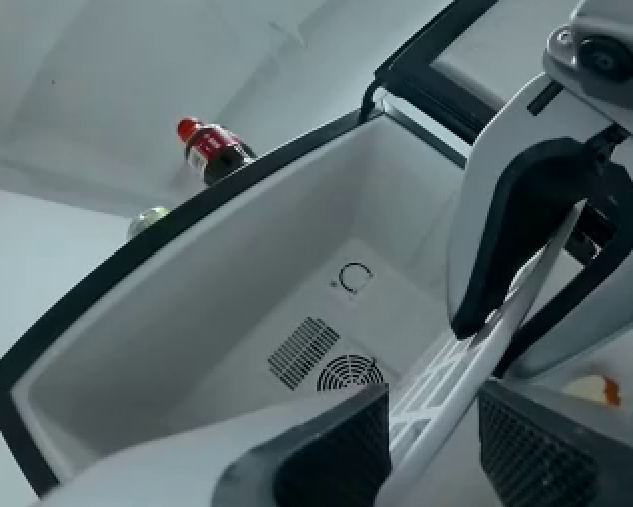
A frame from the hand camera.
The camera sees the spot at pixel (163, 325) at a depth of twenty-five centimetres.
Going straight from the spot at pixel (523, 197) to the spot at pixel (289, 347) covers thirty-four centimetres.
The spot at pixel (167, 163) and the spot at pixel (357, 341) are three hundred eighteen centimetres apart.
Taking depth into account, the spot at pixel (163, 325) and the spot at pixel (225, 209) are eleven centimetres apart.
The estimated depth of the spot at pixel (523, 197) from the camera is ten centimetres.
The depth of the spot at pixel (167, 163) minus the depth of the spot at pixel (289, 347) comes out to two hundred sixty-one centimetres.
